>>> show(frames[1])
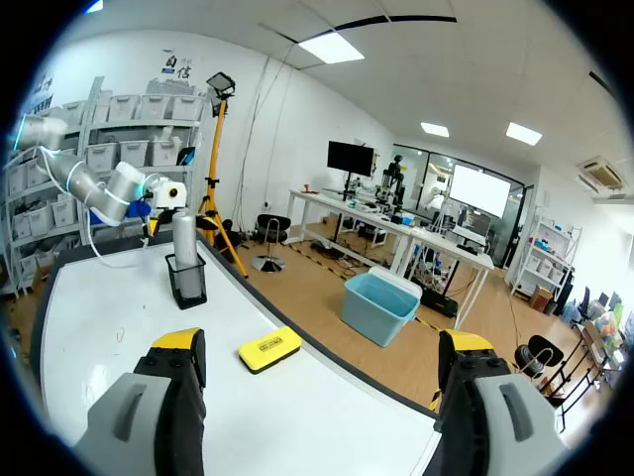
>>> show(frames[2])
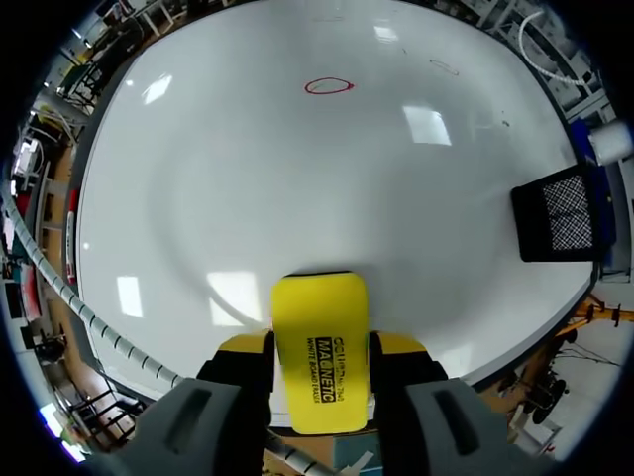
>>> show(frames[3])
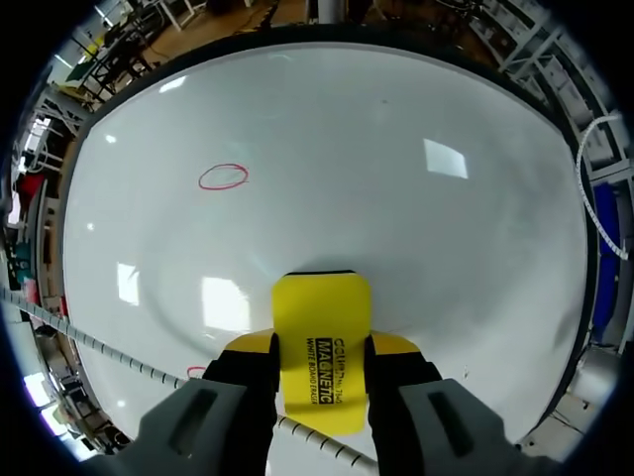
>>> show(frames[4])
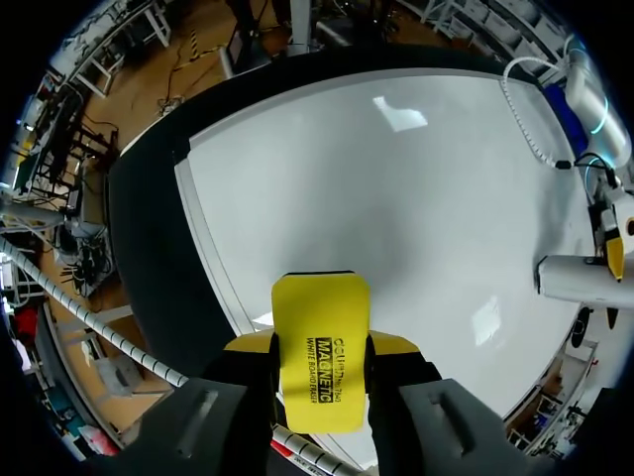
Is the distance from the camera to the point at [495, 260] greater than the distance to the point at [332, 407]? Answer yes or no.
yes
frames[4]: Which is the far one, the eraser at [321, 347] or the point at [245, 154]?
the point at [245, 154]
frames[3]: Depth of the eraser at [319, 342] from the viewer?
0.3 feet
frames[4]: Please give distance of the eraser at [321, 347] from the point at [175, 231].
0.5 feet
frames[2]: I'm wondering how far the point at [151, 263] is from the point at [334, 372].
0.5 feet
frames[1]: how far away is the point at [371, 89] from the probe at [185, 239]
12.1 feet
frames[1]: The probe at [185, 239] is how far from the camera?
1.1 feet
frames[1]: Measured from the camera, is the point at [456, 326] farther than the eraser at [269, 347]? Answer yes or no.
yes
